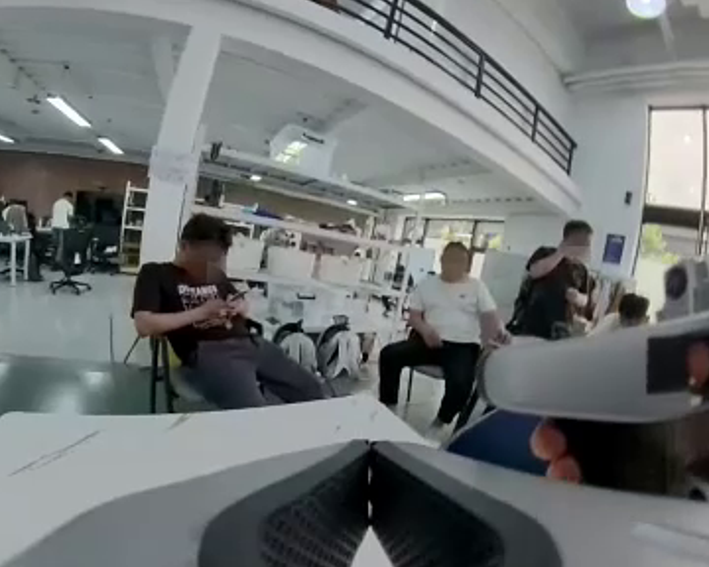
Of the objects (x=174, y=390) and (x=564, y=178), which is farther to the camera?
(x=564, y=178)

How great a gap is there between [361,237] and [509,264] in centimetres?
313.8

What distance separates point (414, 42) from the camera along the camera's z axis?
2551 mm

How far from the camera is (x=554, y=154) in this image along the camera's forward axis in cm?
394.7

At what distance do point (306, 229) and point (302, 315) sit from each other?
2.352ft

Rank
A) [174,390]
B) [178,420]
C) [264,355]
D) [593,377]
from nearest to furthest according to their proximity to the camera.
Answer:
1. [593,377]
2. [178,420]
3. [174,390]
4. [264,355]

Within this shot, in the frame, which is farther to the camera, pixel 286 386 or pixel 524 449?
pixel 286 386

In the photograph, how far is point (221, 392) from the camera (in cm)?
99.5

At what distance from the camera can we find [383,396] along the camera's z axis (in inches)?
70.59

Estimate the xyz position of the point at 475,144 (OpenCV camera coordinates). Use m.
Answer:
(1.238, -1.461, 2.806)

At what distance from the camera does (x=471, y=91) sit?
115.75 inches

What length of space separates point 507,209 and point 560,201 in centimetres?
120.0

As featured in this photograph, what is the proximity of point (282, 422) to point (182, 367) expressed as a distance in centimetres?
79.1

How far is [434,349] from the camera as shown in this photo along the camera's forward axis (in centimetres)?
177.1

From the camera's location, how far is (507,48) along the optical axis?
3224 millimetres

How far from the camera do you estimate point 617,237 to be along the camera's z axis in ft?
11.77

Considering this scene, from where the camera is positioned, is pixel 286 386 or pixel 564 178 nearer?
pixel 286 386

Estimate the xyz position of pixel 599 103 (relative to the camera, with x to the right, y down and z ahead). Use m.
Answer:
(4.174, -3.216, 3.787)

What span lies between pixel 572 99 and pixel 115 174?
8546 millimetres

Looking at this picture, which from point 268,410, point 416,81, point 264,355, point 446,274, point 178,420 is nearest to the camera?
point 178,420

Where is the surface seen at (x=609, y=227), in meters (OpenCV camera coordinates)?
(3.946, -0.931, 3.698)

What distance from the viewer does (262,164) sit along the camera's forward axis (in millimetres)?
2062

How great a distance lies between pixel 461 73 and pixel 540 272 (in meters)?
2.56
